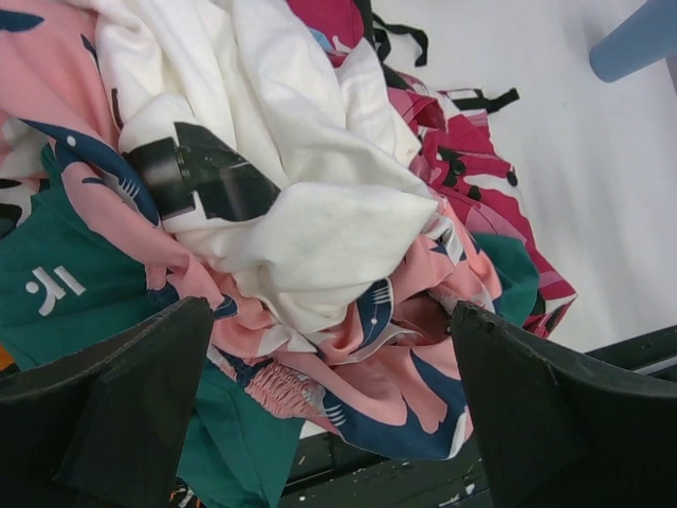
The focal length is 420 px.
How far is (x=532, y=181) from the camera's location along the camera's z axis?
1.727 ft

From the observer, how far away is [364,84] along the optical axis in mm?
288

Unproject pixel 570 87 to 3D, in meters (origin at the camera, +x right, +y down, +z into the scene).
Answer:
(0.329, -0.241, 0.585)

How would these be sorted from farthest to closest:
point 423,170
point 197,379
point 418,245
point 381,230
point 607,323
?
1. point 607,323
2. point 423,170
3. point 418,245
4. point 381,230
5. point 197,379

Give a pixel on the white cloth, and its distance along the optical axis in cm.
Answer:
(317, 212), 18.5 cm

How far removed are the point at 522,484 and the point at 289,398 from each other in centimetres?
16.8

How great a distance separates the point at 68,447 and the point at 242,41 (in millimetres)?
232

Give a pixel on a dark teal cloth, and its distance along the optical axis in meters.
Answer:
[63, 286], 0.250 meters

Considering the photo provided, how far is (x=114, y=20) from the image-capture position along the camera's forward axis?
8.37 inches

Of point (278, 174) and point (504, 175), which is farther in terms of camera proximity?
point (504, 175)

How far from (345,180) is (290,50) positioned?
0.286ft

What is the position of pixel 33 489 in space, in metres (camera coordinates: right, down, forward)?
(-0.048, 0.036, 0.064)

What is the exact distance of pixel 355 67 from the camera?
297 millimetres

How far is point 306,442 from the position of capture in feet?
1.24

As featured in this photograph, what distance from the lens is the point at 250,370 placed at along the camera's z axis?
24.1cm

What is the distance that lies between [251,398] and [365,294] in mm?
92

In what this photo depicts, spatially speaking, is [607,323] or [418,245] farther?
[607,323]

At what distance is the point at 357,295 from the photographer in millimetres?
239

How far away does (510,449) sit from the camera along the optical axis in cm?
10.2
